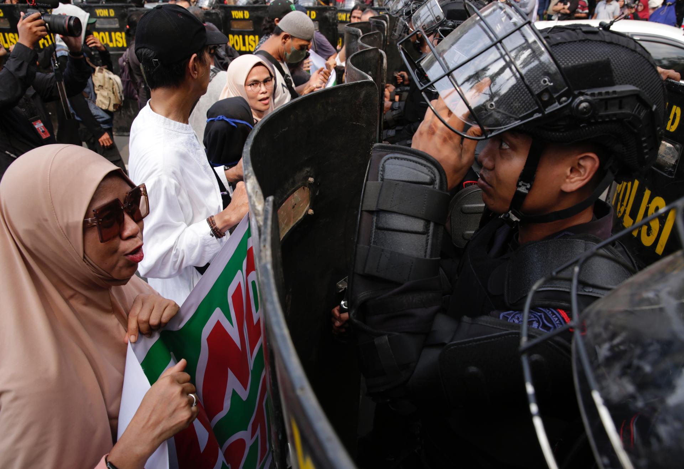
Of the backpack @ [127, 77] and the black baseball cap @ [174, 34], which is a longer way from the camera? backpack
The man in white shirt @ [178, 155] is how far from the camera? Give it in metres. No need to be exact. 1.71
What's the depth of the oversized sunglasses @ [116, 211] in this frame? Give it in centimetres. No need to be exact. 137
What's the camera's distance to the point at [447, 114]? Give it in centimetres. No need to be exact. 131
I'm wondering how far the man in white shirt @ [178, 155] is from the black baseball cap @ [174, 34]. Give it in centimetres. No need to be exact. 34
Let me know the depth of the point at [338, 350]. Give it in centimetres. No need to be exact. 152
